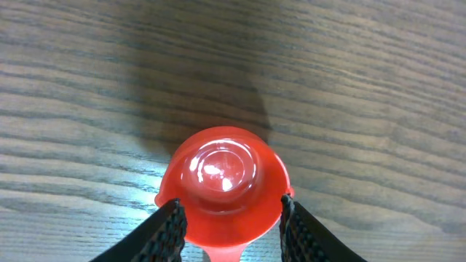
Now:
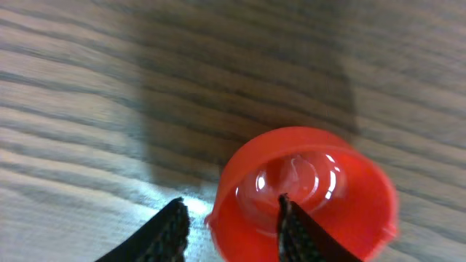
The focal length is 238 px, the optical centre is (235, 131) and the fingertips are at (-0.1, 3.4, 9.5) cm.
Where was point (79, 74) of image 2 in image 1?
[50, 104]
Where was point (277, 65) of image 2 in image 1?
[202, 84]
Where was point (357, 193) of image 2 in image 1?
[269, 174]
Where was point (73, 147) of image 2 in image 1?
[48, 162]
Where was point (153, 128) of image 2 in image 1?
[113, 140]
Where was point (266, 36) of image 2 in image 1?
[191, 65]
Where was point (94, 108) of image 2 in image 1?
[64, 129]
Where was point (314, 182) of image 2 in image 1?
[241, 168]
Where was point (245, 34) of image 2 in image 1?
[176, 65]
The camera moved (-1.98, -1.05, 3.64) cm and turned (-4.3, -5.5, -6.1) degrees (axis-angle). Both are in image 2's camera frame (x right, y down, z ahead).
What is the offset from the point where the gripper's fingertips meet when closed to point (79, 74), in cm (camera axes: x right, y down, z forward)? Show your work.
Match in image 1: (50, 104)
Lens distortion: small
With the camera's turn undone = (50, 104) rotated by (4.3, 5.5, 6.1) degrees = (86, 71)
Shift in x = 86 − 79 = 7 px, too small to triangulate
Depth ≈ 9.6 cm
Right of the camera = (x − centre x) × depth / focal length = (79 − 235) × 9.6 / 238 = -6.3 cm
Down from the camera = (y − centre y) × depth / focal length = (74 − 131) × 9.6 / 238 = -2.3 cm
From the fingertips = (right, down, depth) − fingertips = (-6.3, -2.3, 9.6) − (-0.1, 3.4, 9.5) = (-6.2, -5.7, 0.1) cm
Is that point where the fingertips would close? no
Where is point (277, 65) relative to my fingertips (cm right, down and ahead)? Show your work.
Match in image 1: (202, 84)
Lens distortion: small
With the camera's turn undone = (202, 84) rotated by (4.3, 5.5, 6.1) degrees = (231, 64)
Shift in x = 231 − 277 = -46 px
Pixels from centre = 231 − 235 = -4 px
Depth = (focal length × move right − pixels from centre × move ahead) / shift = (238 × (-1.98) − (-4) × 3.64) / (-46) = (-471.24 − (-14.56)) / (-46) = -456.68 / (-46) = 9.9 cm
Right of the camera = (x − centre x) × depth / focal length = (277 − 235) × 9.9 / 238 = 1.7 cm
Down from the camera = (y − centre y) × depth / focal length = (65 − 131) × 9.9 / 238 = -2.7 cm
From the fingertips = (right, down, depth) − fingertips = (1.7, -2.7, 9.9) − (-0.1, 3.4, 9.5) = (1.8, -6.1, 0.4) cm
Is that point where the fingertips would close? no
